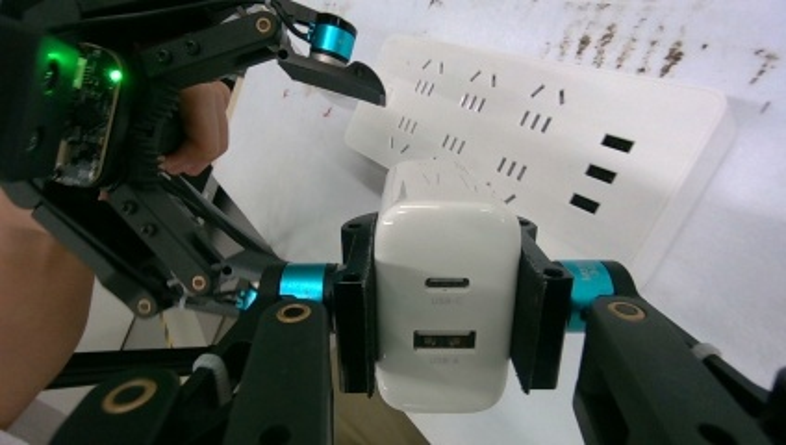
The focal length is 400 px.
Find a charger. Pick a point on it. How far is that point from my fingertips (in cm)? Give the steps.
Where the fingertips would meet: at (424, 245), depth ≈ 11.2 cm
Charger: at (445, 297), depth ≈ 8.6 cm
Forward = object depth − fingertip depth = 8.6 − 11.2 = -2.6 cm
Right of the fingertips ≈ 0.2 cm
Down from the fingertips ≈ 1.0 cm
Straight-line distance = √(forward² + right² + down²) = √((-2.6)² + 0.2² + 1.0²) = 2.8 cm
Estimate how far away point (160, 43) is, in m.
0.15
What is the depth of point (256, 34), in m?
0.14
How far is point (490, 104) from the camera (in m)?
0.22
